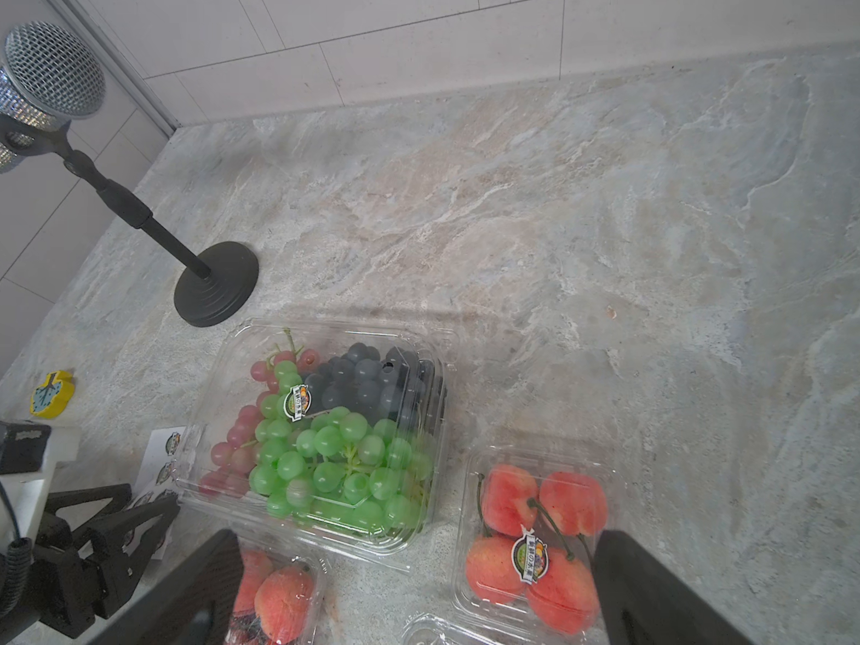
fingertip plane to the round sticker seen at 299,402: 15.2 cm.
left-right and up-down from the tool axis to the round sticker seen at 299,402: Left by 8.5 cm, then down by 6.8 cm.
